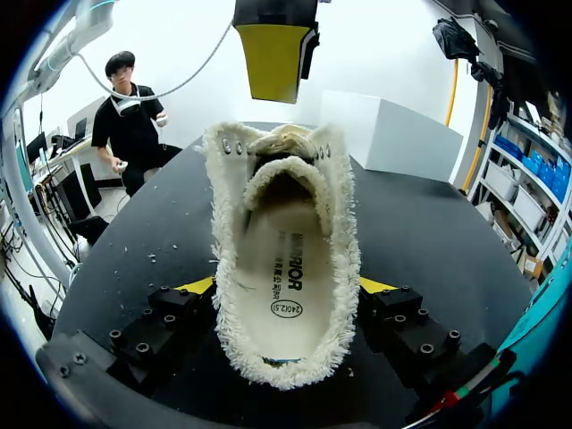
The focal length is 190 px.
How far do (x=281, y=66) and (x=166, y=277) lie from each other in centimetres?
15.8

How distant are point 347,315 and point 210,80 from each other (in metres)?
1.57

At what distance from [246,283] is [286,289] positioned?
0.02m

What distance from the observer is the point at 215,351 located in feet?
0.28

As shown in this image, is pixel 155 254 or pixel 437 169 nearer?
pixel 155 254

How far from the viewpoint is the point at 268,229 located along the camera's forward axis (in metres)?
0.14

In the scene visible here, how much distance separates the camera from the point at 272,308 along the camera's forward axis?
93 millimetres

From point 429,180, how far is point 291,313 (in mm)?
433

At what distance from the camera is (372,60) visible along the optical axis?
998mm

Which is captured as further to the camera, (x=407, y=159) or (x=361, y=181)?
(x=407, y=159)

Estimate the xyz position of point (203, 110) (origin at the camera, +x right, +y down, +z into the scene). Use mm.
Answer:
(-653, -797, 1225)

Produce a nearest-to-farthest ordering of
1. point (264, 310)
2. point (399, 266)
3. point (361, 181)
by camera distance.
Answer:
1. point (264, 310)
2. point (399, 266)
3. point (361, 181)

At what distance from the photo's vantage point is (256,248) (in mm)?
123

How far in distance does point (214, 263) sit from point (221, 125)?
10.4 centimetres

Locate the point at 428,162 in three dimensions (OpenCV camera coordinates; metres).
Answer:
(0.319, -0.112, 0.326)

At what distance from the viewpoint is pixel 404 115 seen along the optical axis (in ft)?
0.87

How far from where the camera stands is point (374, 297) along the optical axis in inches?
2.89

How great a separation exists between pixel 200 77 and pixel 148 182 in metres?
1.34

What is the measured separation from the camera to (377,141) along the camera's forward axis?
11.82 inches

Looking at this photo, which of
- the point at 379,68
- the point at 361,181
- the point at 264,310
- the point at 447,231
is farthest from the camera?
the point at 379,68

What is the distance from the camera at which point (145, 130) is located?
872 mm

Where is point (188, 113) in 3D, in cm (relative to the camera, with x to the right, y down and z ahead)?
(-79.1, -79.5, 121.9)
